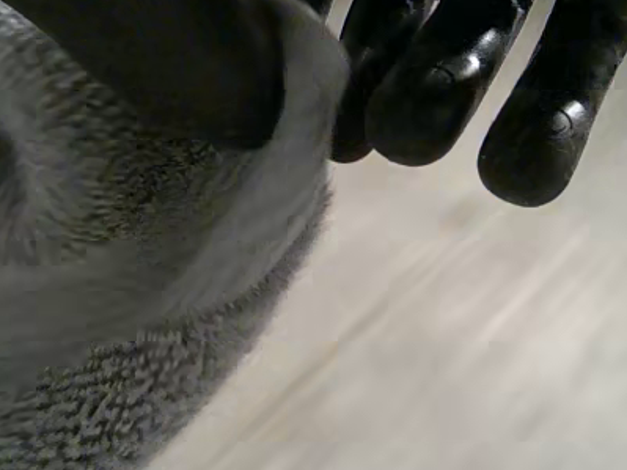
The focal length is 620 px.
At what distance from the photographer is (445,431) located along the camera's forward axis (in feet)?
1.950

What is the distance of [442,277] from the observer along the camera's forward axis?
70.2 cm

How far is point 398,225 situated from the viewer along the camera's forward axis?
0.751m

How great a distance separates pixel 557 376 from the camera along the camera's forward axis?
2.058 feet

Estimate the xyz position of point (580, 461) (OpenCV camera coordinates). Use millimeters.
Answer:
(252, 213, 582)

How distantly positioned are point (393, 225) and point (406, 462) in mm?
283

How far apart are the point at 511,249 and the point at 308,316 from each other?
25.3cm

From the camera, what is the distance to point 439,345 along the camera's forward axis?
25.57 inches

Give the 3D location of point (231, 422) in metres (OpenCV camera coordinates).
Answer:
(-0.077, 0.177, 0.599)

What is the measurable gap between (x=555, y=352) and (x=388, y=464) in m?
0.214

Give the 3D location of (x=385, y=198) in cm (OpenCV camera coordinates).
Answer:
(9.2, -4.6, 78.2)

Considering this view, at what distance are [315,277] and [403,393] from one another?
0.546ft

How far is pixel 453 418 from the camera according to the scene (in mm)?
602

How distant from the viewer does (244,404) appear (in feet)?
1.998

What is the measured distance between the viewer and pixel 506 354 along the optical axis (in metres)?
0.643

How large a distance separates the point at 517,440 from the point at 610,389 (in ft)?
0.381

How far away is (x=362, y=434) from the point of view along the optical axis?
592 millimetres

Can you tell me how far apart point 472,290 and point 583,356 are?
13.3 centimetres
